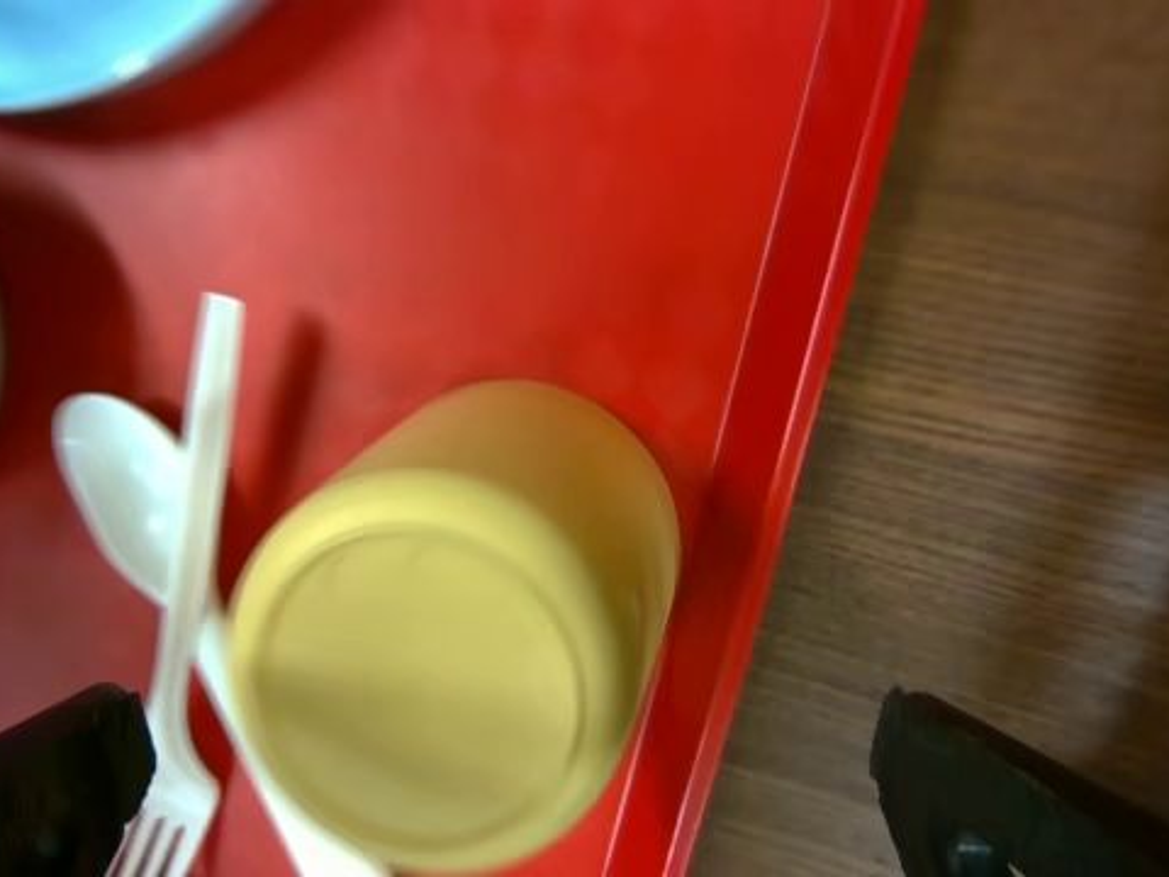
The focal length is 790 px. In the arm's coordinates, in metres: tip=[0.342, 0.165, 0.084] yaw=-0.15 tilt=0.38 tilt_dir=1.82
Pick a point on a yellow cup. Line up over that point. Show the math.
Yellow cup: pixel (456, 588)
Going straight down, the gripper lands at: (515, 710)
Error right in the image: about -0.007 m
Error up in the image: about 0.016 m
Image right, in the arm's axes = (cos(yaw), sin(yaw)) = (cos(-0.15), sin(-0.15)) = (0.989, -0.149)
Image up, in the arm's axes = (-sin(yaw), cos(yaw)) = (0.149, 0.989)
Move = error right * image right + error up * image up = -0.007 * (0.989, -0.149) + 0.016 * (0.149, 0.989) = (-0.005, 0.017) m
New position = tip + move = (0.342, 0.165) + (-0.005, 0.017) = (0.337, 0.182) m
Distance to move = sqrt((-0.005)^2 + 0.017^2) = 0.018 m
Lined up before the move (within 0.02 m)? 0.018 < 0.02, so yes
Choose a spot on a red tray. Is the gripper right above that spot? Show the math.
Red tray: pixel (495, 191)
Going straight down, the gripper lands at: (515, 710)
Error right in the image: about -0.018 m
Error up in the image: about 0.084 m
Image right, in the arm's axes = (cos(yaw), sin(yaw)) = (cos(-0.15), sin(-0.15)) = (0.989, -0.149)
Image up, in the arm's axes = (-sin(yaw), cos(yaw)) = (0.149, 0.989)
Move = error right * image right + error up * image up = -0.018 * (0.989, -0.149) + 0.084 * (0.149, 0.989) = (-0.005, 0.086) m
New position = tip + move = (0.342, 0.165) + (-0.005, 0.086) = (0.337, 0.251) m
Distance to move = sqrt((-0.005)^2 + 0.086^2) = 0.086 m
Lined up (within 0.02 m)? 0.086 >= 0.02, so no
